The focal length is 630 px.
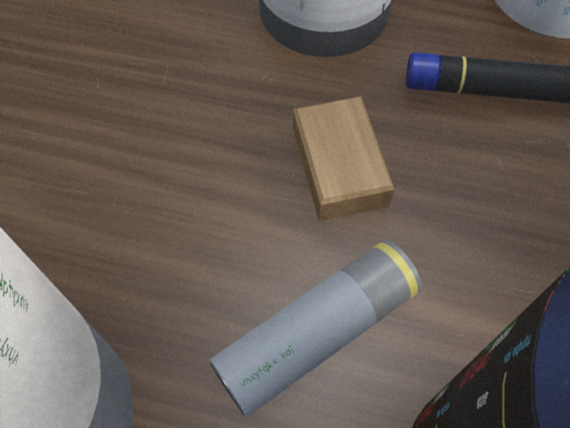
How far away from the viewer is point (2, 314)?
10.8 centimetres

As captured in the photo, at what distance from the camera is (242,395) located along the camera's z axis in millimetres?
183

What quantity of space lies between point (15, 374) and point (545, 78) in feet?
0.703

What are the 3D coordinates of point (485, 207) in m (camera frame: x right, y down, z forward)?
(0.075, -0.003, 0.233)

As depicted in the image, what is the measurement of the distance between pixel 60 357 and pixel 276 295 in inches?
3.68

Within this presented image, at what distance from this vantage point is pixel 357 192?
0.218 m

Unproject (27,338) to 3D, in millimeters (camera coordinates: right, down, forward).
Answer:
(-49, 23, 118)

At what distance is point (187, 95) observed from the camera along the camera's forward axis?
0.844ft

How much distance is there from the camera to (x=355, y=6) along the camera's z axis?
24.3 centimetres

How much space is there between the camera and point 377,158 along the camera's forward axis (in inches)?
8.85

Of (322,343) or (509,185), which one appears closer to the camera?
(322,343)

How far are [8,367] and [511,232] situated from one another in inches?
6.97

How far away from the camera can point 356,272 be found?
0.200m

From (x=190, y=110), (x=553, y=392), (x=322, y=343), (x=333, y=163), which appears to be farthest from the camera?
(x=190, y=110)

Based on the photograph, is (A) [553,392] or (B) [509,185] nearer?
(A) [553,392]

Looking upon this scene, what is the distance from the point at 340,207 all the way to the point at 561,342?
0.139m

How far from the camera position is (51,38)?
0.272m

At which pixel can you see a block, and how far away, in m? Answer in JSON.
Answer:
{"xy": [341, 158], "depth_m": 0.225}
